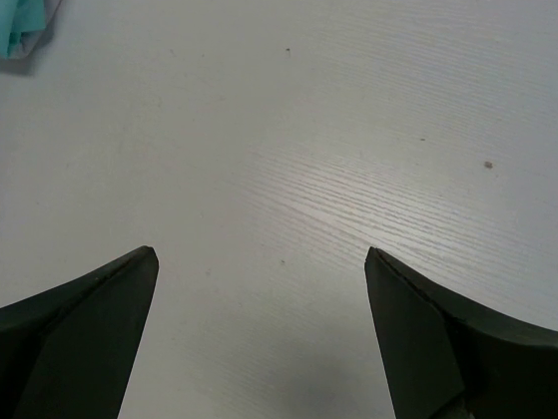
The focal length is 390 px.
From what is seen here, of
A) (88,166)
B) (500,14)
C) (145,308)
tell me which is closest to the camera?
(145,308)

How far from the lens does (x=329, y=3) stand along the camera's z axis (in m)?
0.37

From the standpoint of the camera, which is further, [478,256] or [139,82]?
[139,82]

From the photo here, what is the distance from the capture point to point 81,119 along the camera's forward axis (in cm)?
42.0

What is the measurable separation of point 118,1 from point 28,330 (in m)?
0.46

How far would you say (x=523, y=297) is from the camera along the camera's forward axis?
0.29 m

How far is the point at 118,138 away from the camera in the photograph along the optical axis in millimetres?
404

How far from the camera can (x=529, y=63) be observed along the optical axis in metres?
0.32

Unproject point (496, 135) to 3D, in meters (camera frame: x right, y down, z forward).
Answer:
(0.178, -0.061, 0.319)

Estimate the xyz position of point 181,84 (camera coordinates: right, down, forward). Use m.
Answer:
(-0.100, -0.127, 0.397)

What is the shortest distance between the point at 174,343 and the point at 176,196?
13.8 cm

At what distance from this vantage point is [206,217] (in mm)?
366

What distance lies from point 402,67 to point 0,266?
17.91 inches

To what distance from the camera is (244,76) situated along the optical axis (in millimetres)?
382

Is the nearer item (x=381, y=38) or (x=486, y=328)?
(x=486, y=328)

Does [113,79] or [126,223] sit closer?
[126,223]

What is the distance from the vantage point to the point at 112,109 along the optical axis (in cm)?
41.2

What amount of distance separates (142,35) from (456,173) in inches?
13.67

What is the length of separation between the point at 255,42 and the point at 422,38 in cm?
15.7

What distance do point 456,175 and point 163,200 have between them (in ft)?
0.87

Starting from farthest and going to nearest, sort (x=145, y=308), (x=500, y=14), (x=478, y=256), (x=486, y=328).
(x=500, y=14) > (x=478, y=256) > (x=145, y=308) > (x=486, y=328)

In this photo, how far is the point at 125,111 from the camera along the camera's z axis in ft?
1.34

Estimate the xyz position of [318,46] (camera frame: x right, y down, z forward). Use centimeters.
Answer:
(3.8, -15.4, 36.9)
